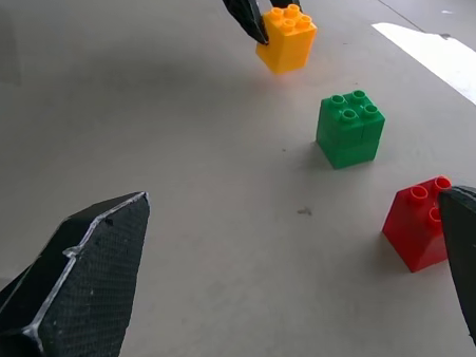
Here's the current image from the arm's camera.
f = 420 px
<question>How far away does the green cube near (351, 123) sit from the point where this was shot?</question>
<answer>0.247m</answer>
<question>How long is the yellow cube near (290, 30) in reality?</question>
<answer>0.052m</answer>
<question>0.014m of clearance, enough for the yellow cube near (290, 30)? (yes/no)</question>
<answer>no</answer>
<question>Depth reading at the yellow cube near (290, 30)?</question>
<answer>0.301m</answer>
